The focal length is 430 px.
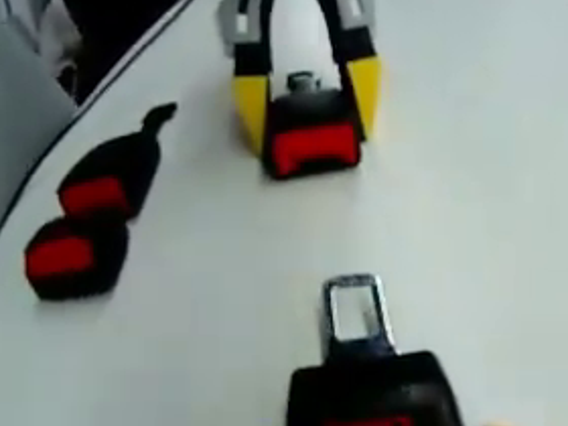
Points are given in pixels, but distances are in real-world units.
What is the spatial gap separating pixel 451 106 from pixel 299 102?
0.362 feet

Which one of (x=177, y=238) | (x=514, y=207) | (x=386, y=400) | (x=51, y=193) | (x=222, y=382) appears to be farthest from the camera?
(x=51, y=193)

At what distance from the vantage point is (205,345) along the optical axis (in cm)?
15.8

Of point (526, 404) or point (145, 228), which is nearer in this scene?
point (526, 404)

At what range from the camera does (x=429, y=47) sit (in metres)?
0.377

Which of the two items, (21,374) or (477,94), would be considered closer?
(21,374)

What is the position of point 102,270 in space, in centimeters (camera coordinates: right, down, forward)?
(-8.3, 2.4, 18.0)

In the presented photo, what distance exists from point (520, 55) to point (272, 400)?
378 millimetres

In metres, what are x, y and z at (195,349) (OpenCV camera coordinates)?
(-0.035, 0.051, 0.158)

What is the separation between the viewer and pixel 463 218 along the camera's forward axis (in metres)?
0.187

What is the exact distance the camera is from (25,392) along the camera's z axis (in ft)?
0.506

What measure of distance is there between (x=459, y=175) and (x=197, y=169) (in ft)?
0.504

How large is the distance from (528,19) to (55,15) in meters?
1.740

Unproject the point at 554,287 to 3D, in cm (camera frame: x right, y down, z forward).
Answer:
(10.8, 2.9, 14.6)

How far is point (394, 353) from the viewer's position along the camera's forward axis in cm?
12.2

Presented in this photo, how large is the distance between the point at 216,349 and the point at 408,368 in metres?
0.075

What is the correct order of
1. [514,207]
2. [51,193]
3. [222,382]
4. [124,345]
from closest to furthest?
1. [222,382]
2. [124,345]
3. [514,207]
4. [51,193]

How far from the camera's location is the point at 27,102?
1.194 ft

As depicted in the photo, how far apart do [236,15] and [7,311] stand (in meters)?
0.211

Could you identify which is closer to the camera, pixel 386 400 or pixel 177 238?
pixel 386 400

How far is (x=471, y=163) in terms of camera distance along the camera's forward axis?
0.219 metres

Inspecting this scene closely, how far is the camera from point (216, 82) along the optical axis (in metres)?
0.382

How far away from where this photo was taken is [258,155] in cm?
26.0
